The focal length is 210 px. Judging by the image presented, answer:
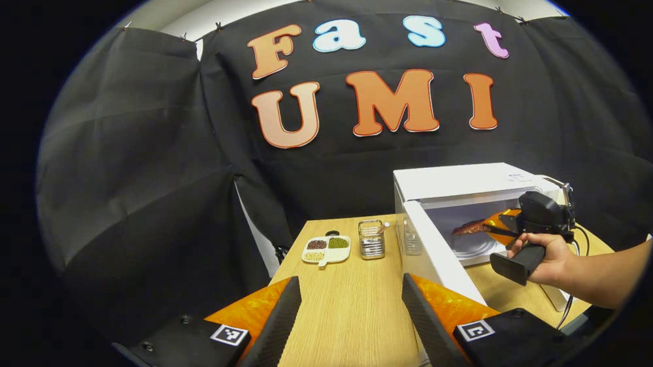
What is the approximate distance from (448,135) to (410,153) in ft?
0.640

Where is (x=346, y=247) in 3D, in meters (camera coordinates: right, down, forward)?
(0.060, 0.229, 0.632)

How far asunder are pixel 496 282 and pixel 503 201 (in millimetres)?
248

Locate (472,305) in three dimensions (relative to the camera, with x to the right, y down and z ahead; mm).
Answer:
(79, 76, 74)

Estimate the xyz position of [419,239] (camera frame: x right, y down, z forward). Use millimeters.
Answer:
(129, 89, 261)

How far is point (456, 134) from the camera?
745mm

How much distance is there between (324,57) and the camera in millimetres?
718

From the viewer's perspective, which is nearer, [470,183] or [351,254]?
[470,183]

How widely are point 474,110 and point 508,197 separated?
59.2 cm

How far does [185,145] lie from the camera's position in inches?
27.16

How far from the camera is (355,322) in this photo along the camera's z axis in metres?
0.345

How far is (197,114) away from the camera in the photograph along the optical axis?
74.2 cm

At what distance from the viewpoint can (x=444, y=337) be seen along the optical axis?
5.5 centimetres

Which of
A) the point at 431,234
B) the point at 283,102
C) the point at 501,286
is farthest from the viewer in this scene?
the point at 283,102

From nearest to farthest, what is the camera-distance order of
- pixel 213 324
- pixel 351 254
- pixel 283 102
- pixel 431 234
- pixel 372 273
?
pixel 213 324 → pixel 431 234 → pixel 372 273 → pixel 351 254 → pixel 283 102

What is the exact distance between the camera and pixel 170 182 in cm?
60.6

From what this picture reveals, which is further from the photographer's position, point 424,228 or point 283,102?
point 283,102

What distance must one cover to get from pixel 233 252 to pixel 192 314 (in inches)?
16.22

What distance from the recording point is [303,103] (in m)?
0.794

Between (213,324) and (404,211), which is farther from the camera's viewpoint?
(404,211)

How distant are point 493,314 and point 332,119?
0.836 meters

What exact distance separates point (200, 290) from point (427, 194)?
891 millimetres

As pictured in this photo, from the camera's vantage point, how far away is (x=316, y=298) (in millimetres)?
437
